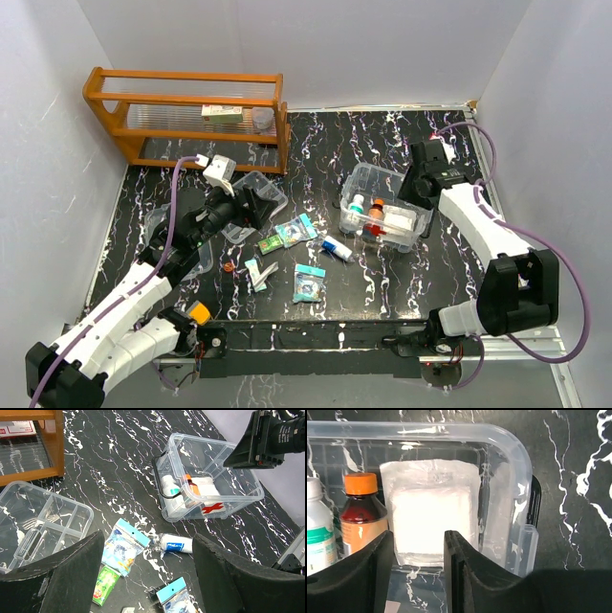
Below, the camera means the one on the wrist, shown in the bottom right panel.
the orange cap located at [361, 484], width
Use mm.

19mm

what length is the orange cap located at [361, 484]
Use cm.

2.7cm

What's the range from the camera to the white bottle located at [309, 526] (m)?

0.231m

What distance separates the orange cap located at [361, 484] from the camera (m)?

0.220m

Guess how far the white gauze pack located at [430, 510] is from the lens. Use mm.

221mm

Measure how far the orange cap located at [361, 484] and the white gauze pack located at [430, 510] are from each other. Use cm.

6.5cm

